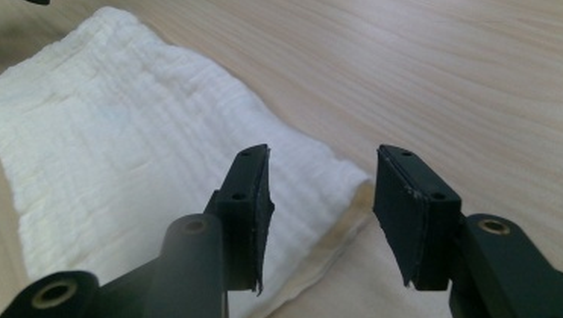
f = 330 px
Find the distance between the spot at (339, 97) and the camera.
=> About 7.8 inches
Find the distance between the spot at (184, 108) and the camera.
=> About 8.3 inches
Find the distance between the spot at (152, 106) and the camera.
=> About 8.5 inches
